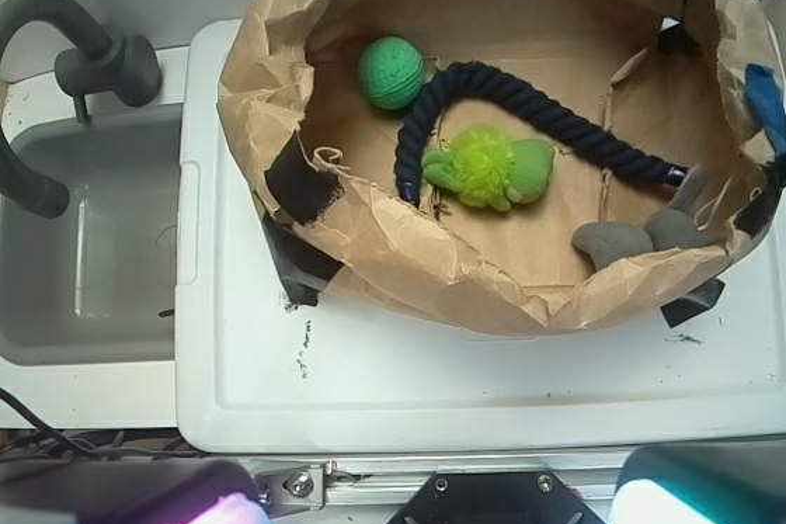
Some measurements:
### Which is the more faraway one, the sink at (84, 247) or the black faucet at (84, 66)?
The sink is the farther one.

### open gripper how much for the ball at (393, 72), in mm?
39 millimeters

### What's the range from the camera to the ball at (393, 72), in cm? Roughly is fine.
Maybe 26 centimeters.

